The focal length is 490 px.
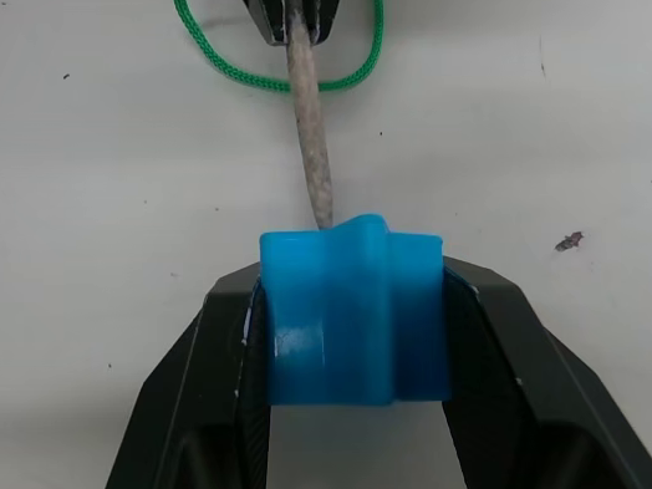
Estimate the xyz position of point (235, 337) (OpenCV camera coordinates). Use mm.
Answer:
(-13, 13, 68)

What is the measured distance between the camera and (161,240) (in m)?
0.103

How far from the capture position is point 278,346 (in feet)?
0.260

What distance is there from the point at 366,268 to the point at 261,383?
2.4 centimetres

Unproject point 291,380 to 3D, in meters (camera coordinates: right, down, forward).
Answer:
(-0.006, 0.022, 0.079)

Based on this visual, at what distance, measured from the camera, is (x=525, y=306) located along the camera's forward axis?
0.072 m

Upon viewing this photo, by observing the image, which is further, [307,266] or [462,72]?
[462,72]

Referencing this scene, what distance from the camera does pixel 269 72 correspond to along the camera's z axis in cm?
11.5

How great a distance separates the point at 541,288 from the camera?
0.105 meters

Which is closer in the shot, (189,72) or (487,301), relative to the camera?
(487,301)

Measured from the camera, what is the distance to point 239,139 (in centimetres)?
11.1

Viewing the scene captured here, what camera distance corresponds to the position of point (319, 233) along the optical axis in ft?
0.271

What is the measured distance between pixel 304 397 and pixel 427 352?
21mm

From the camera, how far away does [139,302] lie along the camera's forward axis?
3.89 inches

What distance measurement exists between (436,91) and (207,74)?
0.055 m

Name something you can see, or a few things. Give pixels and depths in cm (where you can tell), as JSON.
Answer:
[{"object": "blue block", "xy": [352, 319], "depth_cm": 7.6}, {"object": "green lace", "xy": [203, 49]}]

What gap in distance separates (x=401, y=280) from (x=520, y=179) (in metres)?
0.049

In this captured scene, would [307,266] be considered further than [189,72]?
No
